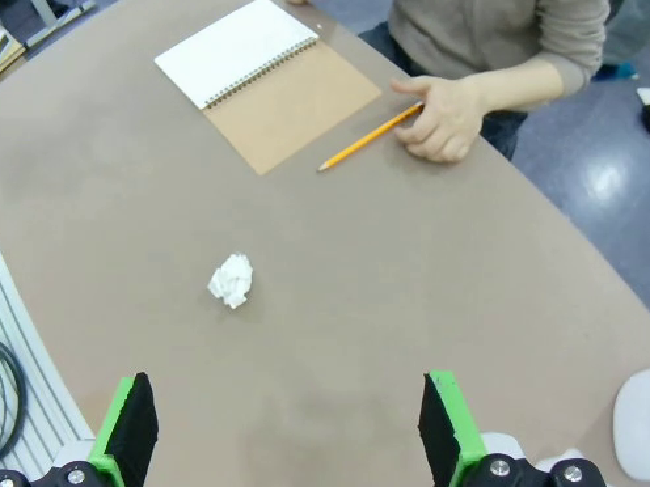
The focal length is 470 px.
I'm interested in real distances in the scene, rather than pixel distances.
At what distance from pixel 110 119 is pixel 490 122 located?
25.46 inches

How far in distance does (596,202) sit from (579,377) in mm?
1327

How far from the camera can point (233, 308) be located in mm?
512

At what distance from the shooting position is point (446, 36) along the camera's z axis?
732 mm

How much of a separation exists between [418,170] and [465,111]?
96mm

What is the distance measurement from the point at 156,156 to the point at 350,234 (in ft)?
0.903

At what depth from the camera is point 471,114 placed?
1.843ft

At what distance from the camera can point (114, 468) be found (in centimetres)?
9.6

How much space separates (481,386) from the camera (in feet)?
1.557

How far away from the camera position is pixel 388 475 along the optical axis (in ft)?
1.447

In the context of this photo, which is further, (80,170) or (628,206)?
(628,206)

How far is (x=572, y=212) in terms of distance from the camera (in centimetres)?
153.9

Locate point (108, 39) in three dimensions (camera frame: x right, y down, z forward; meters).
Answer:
(-0.358, -0.345, 0.691)

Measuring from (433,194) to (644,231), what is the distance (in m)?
1.423

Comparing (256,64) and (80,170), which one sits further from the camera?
(256,64)

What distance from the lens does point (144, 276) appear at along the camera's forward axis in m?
0.529

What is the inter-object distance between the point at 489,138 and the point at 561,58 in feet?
0.766

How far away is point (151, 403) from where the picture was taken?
0.128 m

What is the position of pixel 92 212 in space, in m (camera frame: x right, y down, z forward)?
(-0.298, -0.041, 0.563)

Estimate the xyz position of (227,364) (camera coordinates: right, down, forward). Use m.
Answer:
(-0.103, 0.129, 0.489)

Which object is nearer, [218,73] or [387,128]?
[387,128]

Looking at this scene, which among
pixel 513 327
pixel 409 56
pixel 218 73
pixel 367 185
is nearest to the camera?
pixel 513 327

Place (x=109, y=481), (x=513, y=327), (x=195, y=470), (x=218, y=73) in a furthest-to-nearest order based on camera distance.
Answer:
1. (x=218, y=73)
2. (x=513, y=327)
3. (x=195, y=470)
4. (x=109, y=481)
